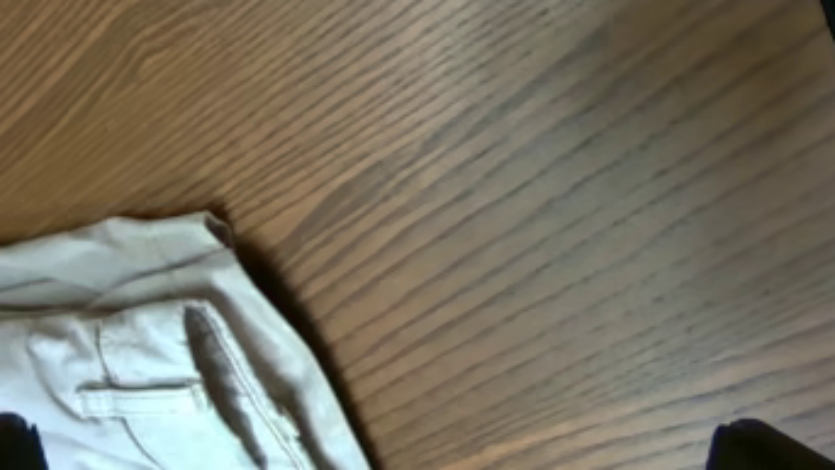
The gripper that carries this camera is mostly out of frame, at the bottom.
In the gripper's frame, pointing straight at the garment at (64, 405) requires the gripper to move down.
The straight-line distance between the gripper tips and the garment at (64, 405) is 27.3 cm.
